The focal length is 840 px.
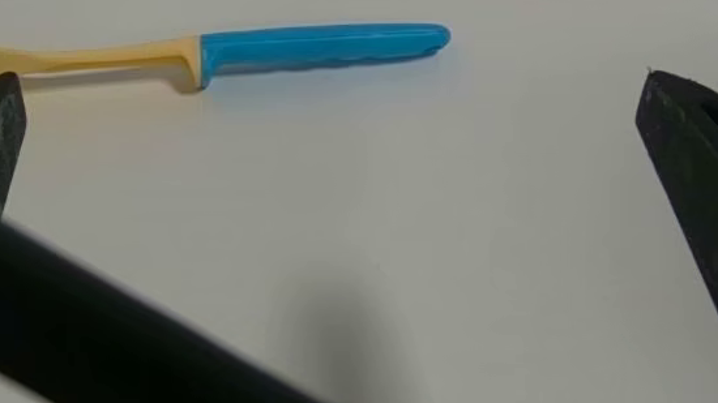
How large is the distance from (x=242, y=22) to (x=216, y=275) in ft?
0.324

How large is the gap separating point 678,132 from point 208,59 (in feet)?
0.508

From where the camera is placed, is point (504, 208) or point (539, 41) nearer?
point (504, 208)

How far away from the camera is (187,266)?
20.8 centimetres

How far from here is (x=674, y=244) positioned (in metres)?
0.222

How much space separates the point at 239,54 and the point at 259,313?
0.082 metres

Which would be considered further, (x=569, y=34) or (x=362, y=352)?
(x=569, y=34)

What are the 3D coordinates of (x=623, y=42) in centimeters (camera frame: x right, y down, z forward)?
(8.3, -5.1, 27.2)

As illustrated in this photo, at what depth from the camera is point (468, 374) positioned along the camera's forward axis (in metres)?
0.195

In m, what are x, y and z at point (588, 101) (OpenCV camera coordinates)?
(0.066, -0.030, 0.253)

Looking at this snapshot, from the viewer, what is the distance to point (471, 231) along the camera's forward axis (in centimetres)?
22.1

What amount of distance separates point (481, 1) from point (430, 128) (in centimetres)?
6.3

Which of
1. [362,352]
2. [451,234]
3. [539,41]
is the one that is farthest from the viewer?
[539,41]

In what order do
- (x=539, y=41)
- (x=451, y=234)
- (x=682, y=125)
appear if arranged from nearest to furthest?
1. (x=682, y=125)
2. (x=451, y=234)
3. (x=539, y=41)

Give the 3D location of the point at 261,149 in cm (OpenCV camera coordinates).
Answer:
(-2.7, -1.5, 23.4)

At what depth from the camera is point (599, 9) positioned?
0.281 m

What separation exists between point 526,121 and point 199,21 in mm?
108

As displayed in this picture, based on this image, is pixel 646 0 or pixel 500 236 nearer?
pixel 500 236

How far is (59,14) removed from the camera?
0.268 metres

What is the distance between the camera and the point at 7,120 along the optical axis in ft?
0.355

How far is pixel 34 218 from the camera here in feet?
0.700

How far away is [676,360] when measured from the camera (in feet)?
0.658

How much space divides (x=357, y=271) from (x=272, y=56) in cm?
7.4
